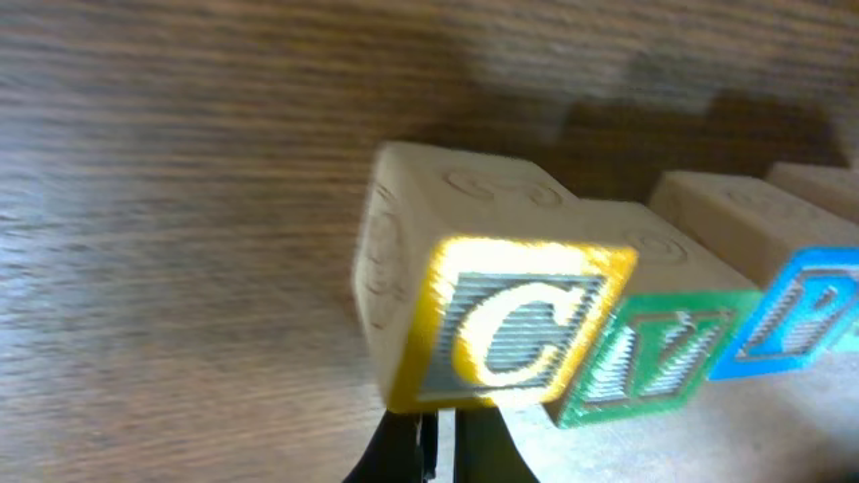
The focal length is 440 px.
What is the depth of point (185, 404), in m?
0.088
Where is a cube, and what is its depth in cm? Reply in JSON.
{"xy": [487, 290], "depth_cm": 5.4}
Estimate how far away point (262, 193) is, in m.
0.070
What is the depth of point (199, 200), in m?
0.067
